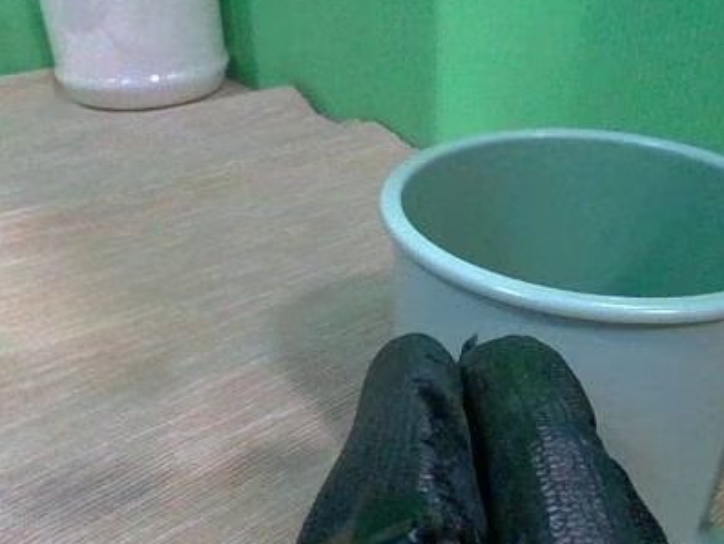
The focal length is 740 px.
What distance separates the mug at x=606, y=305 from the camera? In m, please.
0.109 meters
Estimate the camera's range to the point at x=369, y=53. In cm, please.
39.9 centimeters
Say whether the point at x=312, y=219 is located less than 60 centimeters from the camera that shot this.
yes
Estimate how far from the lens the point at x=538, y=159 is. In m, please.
0.177 meters
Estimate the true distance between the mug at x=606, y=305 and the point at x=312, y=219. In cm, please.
22.1 centimeters
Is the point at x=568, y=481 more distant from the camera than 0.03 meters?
yes
